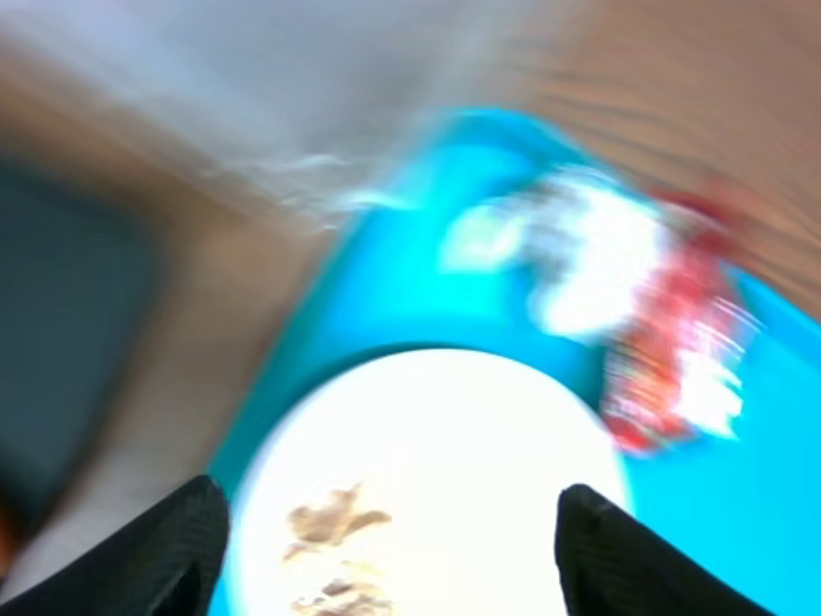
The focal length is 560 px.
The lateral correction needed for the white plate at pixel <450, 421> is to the right.
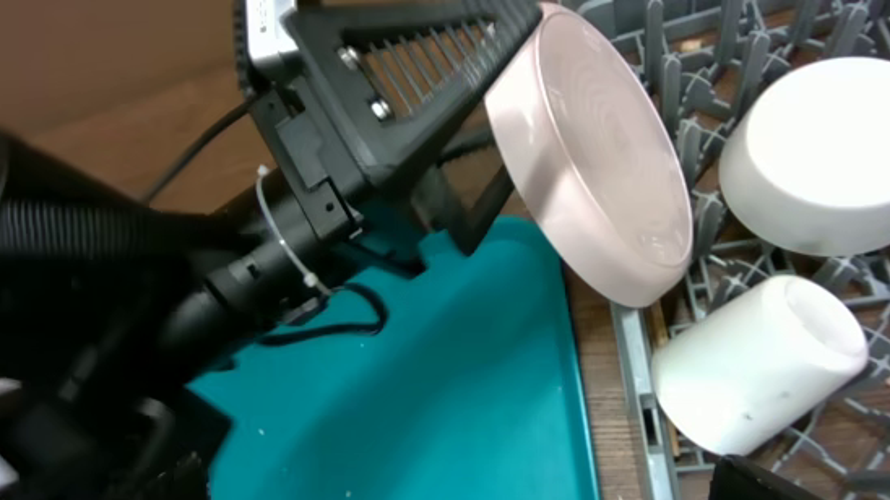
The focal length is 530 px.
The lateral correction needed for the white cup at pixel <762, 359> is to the right.
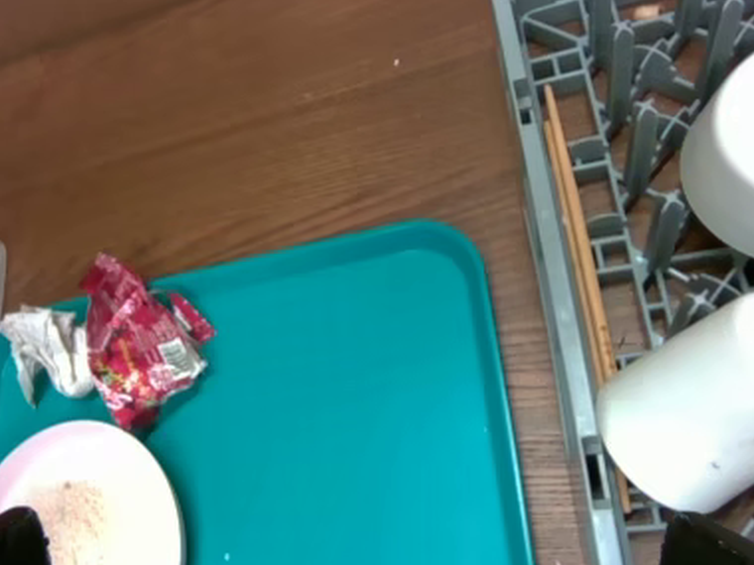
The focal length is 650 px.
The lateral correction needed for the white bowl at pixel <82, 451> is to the left.
